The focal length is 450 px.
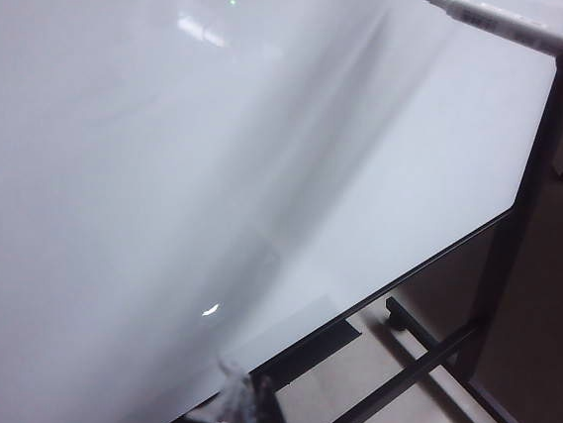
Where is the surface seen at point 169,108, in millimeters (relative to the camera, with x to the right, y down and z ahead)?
(-72, -67, 295)

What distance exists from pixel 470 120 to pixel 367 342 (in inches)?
35.83

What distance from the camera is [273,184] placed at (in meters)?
0.380

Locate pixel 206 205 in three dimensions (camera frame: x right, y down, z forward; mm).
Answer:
(-59, -5, 354)

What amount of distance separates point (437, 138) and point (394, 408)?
853 millimetres

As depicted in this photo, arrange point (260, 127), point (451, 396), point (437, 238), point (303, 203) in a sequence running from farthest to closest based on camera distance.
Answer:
point (451, 396) > point (437, 238) > point (303, 203) > point (260, 127)

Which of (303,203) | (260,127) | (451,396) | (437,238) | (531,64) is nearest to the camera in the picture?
(260,127)

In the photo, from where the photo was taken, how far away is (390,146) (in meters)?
0.433

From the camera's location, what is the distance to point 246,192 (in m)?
0.370

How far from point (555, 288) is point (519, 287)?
0.319 ft

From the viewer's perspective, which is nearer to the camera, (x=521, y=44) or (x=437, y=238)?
(x=521, y=44)

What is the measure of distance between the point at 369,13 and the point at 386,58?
0.148 ft

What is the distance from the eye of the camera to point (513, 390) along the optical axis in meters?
1.110

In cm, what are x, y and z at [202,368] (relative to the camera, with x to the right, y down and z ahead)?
(-8.2, 16.2, 46.9)

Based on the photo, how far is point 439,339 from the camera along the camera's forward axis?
123.2 cm

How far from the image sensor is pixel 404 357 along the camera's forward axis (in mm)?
1209

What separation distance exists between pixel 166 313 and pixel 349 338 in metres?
0.242

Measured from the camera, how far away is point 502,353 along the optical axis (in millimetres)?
1185

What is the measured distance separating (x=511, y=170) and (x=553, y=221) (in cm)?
107.5

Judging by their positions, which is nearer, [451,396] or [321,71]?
[321,71]

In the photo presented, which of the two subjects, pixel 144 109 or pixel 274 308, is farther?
pixel 274 308

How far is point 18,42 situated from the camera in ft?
0.765

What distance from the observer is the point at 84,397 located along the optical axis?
0.402 m
